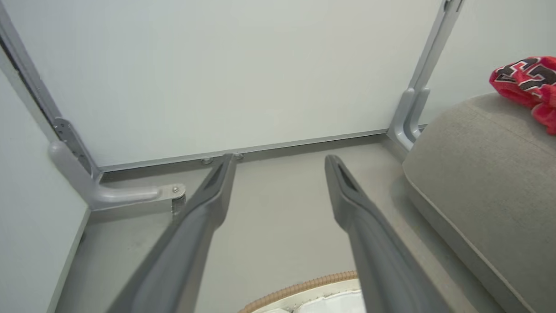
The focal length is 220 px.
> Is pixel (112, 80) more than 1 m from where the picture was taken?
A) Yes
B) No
B)
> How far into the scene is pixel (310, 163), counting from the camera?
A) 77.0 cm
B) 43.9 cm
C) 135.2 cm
A)
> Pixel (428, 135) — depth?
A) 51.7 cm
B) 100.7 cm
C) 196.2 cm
A)
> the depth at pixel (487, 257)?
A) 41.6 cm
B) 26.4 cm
A)
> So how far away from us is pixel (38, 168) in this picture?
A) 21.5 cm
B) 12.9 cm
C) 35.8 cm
C)
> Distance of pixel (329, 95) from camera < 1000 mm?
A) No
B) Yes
B)
